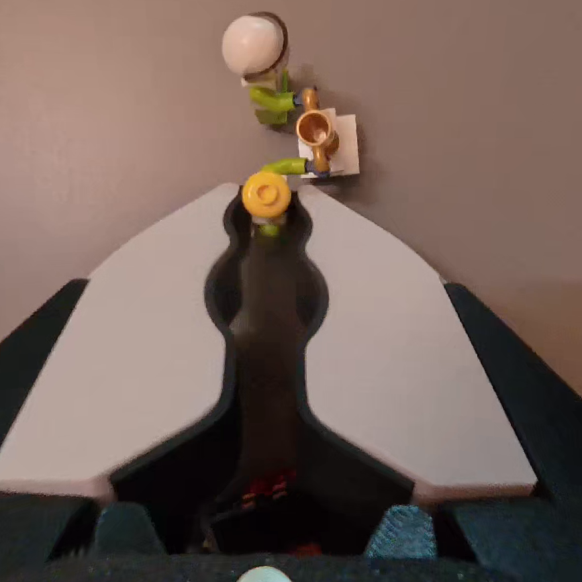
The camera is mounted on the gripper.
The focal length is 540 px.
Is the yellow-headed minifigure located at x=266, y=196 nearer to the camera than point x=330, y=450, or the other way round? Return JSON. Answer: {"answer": "point x=330, y=450"}
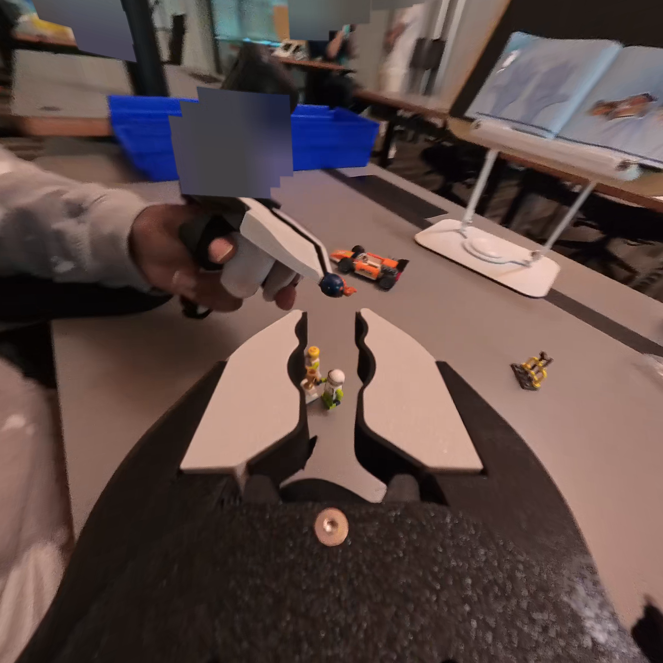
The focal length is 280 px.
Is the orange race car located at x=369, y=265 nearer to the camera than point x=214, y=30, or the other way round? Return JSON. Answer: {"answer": "orange race car located at x=369, y=265"}
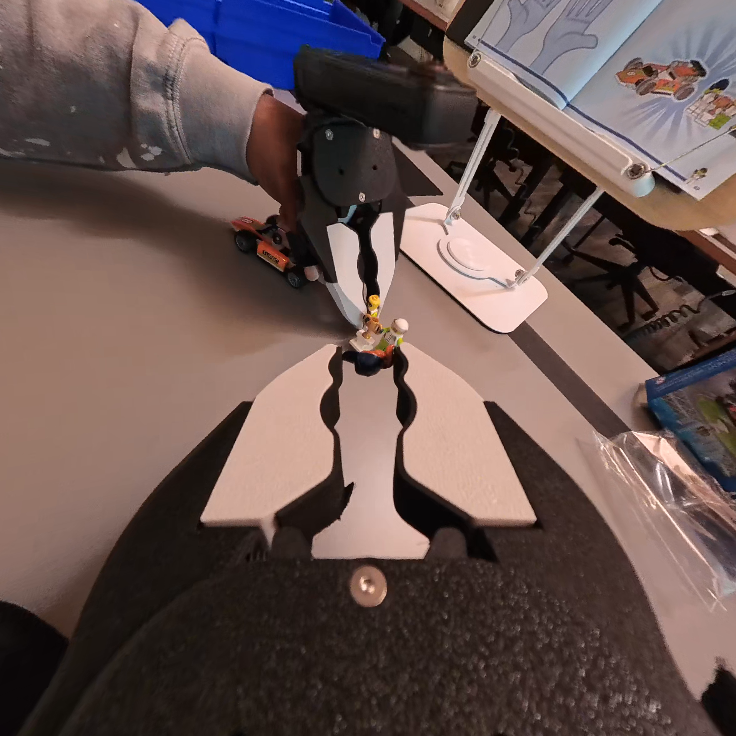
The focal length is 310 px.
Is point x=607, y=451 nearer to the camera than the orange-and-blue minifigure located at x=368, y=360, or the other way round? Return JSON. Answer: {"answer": "orange-and-blue minifigure located at x=368, y=360"}
